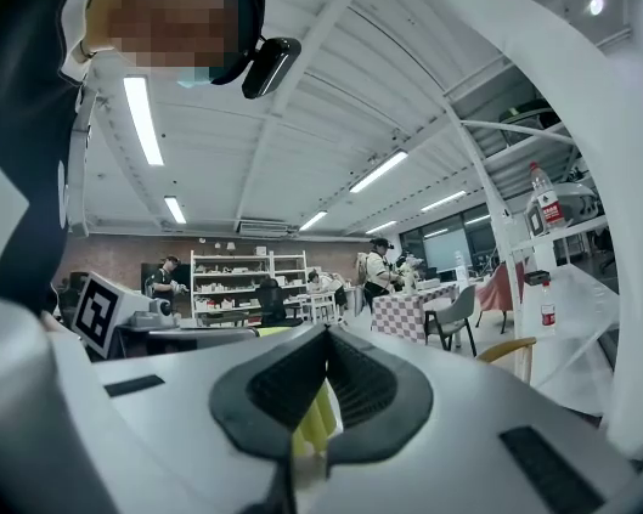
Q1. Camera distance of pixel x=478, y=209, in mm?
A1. Depth: 3952mm.

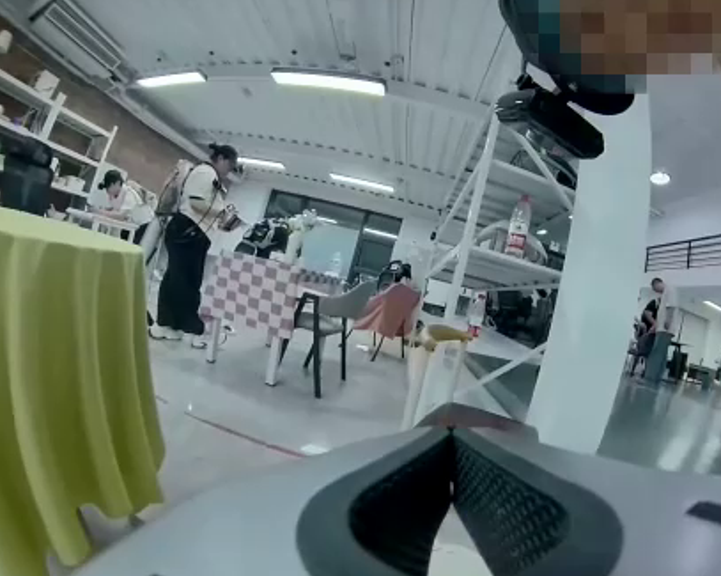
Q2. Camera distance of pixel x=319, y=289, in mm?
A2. Depth: 2023mm.

